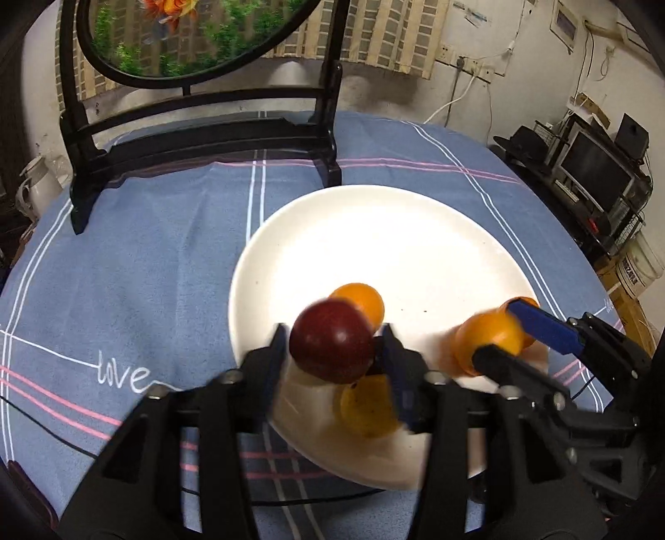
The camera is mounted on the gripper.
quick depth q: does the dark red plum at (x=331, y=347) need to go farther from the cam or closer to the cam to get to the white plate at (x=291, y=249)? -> farther
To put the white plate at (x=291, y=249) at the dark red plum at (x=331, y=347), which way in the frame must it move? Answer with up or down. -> down
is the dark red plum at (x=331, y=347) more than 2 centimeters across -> yep
